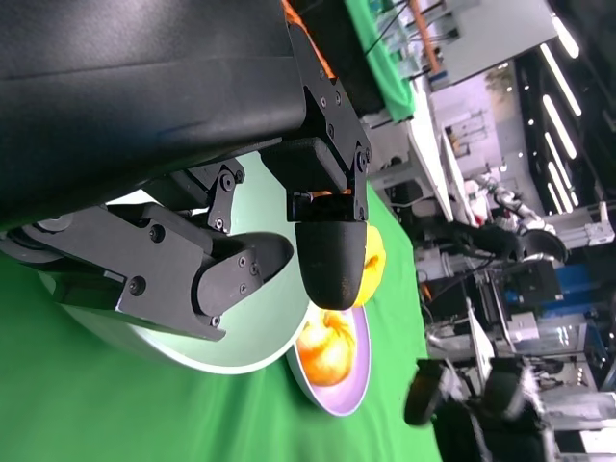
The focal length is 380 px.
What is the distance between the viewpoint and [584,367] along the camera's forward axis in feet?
15.190

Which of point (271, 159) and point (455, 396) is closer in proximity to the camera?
point (271, 159)

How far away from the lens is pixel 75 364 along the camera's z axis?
21.3cm

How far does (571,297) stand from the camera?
15.844ft

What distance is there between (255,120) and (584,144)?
19.038 feet

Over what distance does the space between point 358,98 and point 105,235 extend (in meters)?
1.053

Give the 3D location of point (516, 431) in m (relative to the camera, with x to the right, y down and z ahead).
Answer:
(0.158, 0.157, 0.292)

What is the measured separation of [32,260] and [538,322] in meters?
5.834

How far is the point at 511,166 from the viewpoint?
193.50 inches

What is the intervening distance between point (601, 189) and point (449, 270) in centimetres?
329.7

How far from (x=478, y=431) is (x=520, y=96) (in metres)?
5.380

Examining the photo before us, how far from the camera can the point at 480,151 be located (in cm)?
473.2

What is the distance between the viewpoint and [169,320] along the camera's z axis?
9.0 centimetres

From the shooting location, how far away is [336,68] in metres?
0.964

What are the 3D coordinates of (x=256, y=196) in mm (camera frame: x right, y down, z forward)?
(-45, -27, 292)

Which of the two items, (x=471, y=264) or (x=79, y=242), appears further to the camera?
(x=471, y=264)

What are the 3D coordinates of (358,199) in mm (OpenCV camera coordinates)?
(16, -11, 136)

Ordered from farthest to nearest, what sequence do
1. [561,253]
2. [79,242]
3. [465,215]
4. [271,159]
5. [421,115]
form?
1. [465,215]
2. [561,253]
3. [421,115]
4. [271,159]
5. [79,242]

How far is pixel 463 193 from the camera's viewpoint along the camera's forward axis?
267.6cm

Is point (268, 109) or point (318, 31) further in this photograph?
point (318, 31)

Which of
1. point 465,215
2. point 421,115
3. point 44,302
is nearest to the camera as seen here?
point 44,302

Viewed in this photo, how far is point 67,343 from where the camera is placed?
21.3 cm

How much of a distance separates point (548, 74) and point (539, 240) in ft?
12.188
